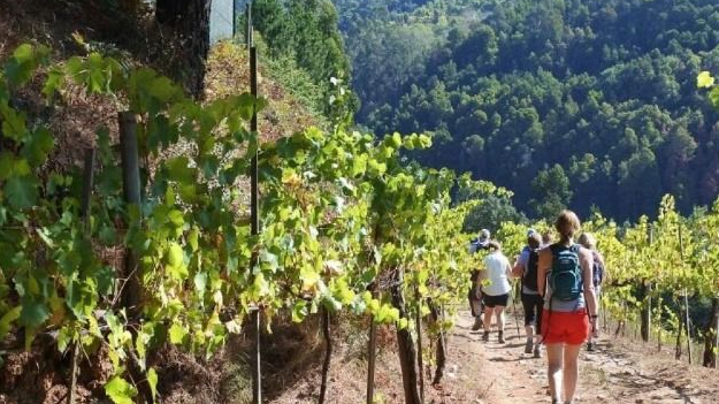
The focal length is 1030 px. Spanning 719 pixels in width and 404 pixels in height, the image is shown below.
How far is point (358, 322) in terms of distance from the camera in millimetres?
9251

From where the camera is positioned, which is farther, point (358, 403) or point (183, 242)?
point (358, 403)

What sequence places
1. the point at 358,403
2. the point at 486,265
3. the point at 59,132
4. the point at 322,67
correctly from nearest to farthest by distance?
the point at 59,132 < the point at 358,403 < the point at 486,265 < the point at 322,67

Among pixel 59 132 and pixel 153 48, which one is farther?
pixel 153 48

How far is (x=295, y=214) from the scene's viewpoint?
5.05 m

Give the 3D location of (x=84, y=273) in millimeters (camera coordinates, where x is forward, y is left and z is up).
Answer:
(3164, 843, -219)

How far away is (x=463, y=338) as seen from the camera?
15125 mm

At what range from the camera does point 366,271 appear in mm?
5973

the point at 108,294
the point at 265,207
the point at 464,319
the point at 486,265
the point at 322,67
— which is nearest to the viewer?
the point at 108,294

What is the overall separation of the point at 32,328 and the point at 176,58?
5160mm

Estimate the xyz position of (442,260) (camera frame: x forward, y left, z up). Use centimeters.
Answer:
(887, -71, -50)

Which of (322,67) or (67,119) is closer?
(67,119)

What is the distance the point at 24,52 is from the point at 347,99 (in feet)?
16.5

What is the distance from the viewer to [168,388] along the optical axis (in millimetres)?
6038

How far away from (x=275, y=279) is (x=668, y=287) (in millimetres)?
15815

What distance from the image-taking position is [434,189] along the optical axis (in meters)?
7.49

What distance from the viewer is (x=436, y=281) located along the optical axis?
1019cm

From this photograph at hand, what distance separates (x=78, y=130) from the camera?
5.96m

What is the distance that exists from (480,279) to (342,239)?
9.94 metres

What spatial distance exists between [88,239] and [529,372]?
933cm

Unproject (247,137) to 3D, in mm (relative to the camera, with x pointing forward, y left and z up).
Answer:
(3973, 428, 246)

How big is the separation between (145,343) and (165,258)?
1.02ft

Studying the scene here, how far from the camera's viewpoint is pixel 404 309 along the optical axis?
7.56 m
